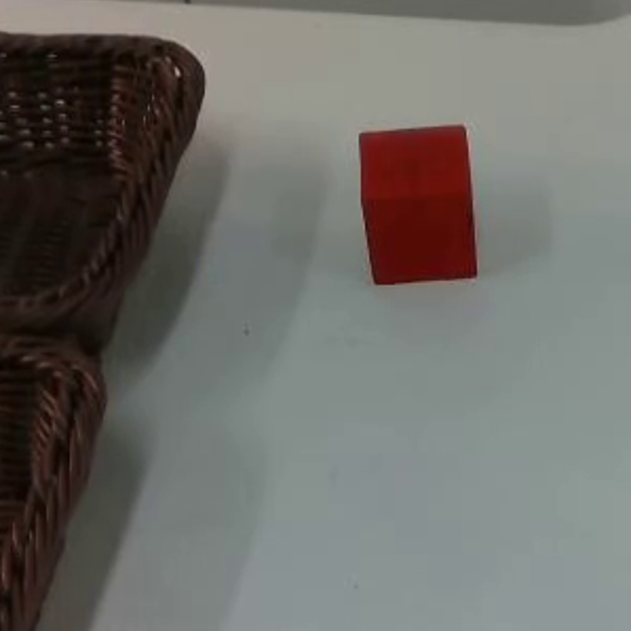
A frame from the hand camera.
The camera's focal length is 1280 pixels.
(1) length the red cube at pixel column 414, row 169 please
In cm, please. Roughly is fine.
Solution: Roughly 7 centimeters.
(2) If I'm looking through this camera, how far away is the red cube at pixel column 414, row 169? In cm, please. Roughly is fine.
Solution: Around 56 centimeters.
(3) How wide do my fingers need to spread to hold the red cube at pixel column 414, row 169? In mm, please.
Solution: Maybe 46 millimeters.
